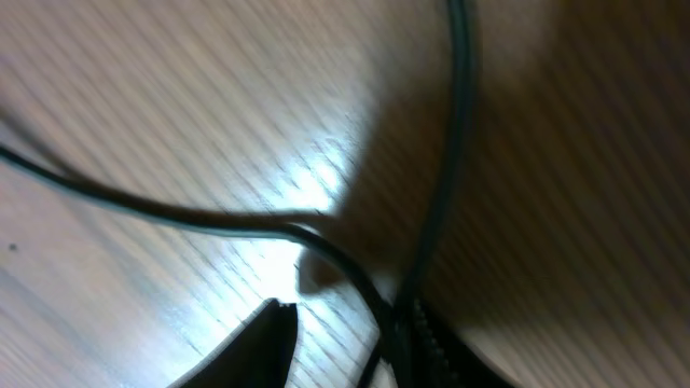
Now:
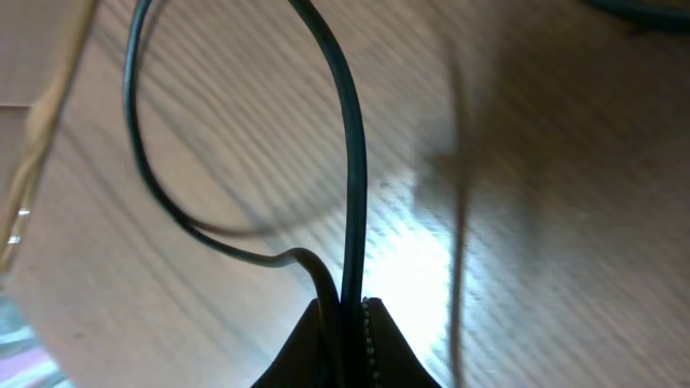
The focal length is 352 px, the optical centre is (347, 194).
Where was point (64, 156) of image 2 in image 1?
out of view
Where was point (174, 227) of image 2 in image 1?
out of view
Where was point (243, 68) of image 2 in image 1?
out of view
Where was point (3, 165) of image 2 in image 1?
out of view
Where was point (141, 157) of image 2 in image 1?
out of view
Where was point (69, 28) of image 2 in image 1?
out of view
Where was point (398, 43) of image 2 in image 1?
out of view
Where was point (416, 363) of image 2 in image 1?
on the gripper
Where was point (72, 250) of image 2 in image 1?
out of view
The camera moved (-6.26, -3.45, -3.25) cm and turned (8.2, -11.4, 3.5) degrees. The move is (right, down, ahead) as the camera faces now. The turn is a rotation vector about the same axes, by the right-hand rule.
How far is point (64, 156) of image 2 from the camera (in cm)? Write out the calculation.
In image 1: out of view, so can't triangulate
Depth by eye ≈ 22.1 cm
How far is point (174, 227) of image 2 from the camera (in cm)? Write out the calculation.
In image 1: out of view, so can't triangulate
Depth by eye ≈ 19.3 cm
